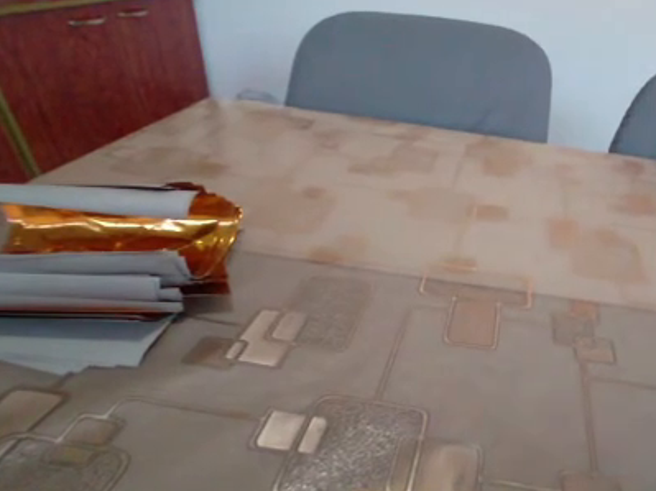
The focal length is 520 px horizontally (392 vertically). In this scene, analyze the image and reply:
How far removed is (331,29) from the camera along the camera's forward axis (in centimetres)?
75.4

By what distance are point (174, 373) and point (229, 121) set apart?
468mm

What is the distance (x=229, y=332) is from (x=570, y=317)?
0.799ft

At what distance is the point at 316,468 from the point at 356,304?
0.147 metres

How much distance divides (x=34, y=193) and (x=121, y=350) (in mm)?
156

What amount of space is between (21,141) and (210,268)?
1.097 metres

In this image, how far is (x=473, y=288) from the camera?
1.323ft

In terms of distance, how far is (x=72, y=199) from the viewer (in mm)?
402

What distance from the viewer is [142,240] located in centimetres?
42.9

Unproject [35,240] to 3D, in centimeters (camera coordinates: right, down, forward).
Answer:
(-20.0, -0.7, 43.5)

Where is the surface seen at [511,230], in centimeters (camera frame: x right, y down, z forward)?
(17.8, -1.9, 47.8)

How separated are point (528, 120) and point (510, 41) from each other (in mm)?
157

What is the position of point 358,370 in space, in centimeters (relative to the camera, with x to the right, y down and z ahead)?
(2.2, 10.4, 33.8)

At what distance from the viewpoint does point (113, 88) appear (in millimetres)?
1497

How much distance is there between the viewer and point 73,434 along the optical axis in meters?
0.313

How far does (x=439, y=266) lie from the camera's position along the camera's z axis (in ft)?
1.408

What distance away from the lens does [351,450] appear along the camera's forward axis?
0.289 meters

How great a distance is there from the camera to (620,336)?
0.349 metres
